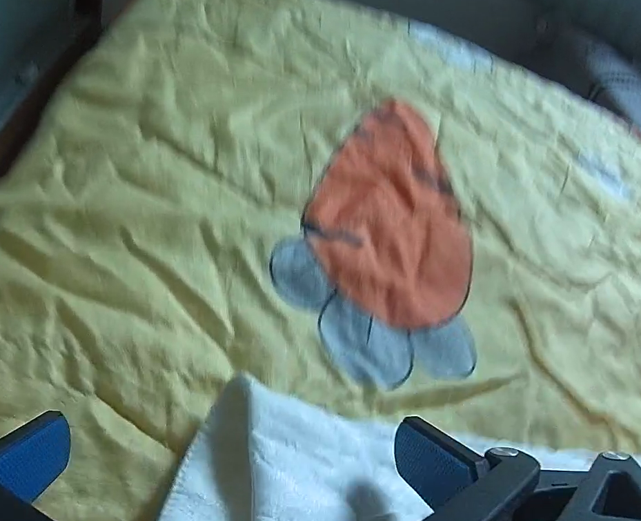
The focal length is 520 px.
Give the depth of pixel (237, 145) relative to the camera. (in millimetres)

262 mm

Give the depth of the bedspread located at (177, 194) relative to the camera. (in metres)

0.224 m

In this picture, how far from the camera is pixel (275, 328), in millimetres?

197 mm

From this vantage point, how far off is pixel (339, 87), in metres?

0.343 m

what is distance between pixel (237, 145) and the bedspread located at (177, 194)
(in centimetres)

5.3 cm

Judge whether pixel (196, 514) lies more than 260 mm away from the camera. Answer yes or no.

No

